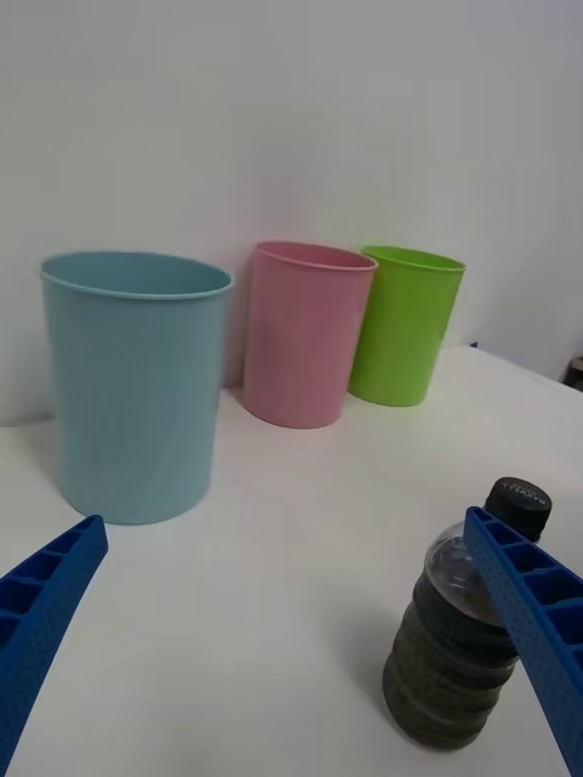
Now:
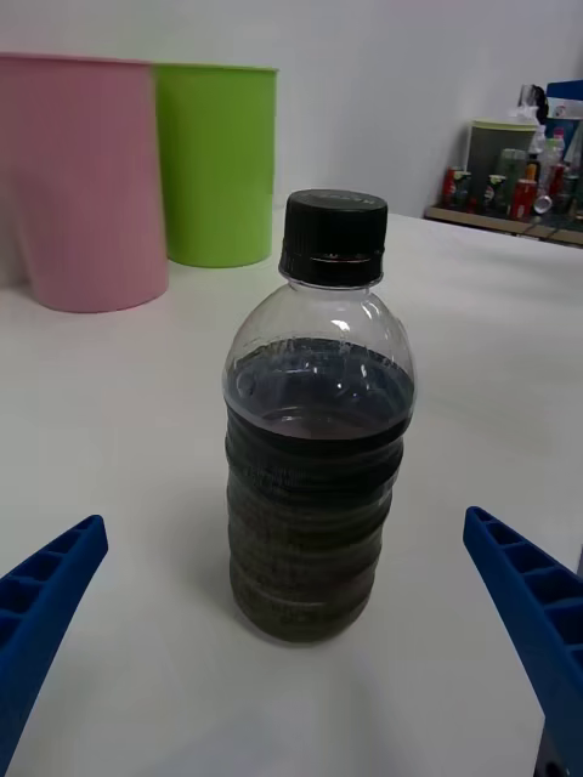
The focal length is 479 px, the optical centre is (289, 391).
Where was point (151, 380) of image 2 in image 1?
[327, 500]
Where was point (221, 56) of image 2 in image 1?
[418, 236]
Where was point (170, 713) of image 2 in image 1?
[339, 761]
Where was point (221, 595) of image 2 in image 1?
[374, 691]
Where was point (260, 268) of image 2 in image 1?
[416, 411]
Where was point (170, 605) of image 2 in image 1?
[340, 686]
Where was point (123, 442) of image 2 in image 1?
[308, 548]
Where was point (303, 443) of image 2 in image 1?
[472, 620]
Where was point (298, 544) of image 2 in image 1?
[449, 677]
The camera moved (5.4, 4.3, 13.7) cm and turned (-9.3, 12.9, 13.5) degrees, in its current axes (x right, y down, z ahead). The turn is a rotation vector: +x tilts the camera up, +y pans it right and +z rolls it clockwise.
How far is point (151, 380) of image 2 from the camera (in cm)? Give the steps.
In image 1: (327, 500)
Lens distortion: small
Corrected for the turn = (327, 500) rotated by (9.3, -12.9, -13.5) degrees = (235, 422)
Disparity in x = 235 − 151 = 84 px
Pixels from centre = 235 − 289 = -54 px
Depth = (focal length × move right − pixels from centre × move ahead) ÷ disparity = (479 × 5.4 − (-54) × 13.7) ÷ 84 = (2586.6 − (-739.8)) ÷ 84 = 3326.4 ÷ 84 = 39.6 cm
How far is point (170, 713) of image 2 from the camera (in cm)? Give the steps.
In image 1: (339, 761)
Lens distortion: small
Corrected for the turn = (339, 761) rotated by (9.3, -12.9, -13.5) degrees = (299, 639)
Disparity in x = 299 − 170 = 129 px
Pixels from centre = 299 − 289 = 10 px
Depth = (focal length × move right − pixels from centre × move ahead) ÷ disparity = (479 × 5.4 − 10 × 13.7) ÷ 129 = (2586.6 − 137) ÷ 129 = 2449.6 ÷ 129 = 19.0 cm
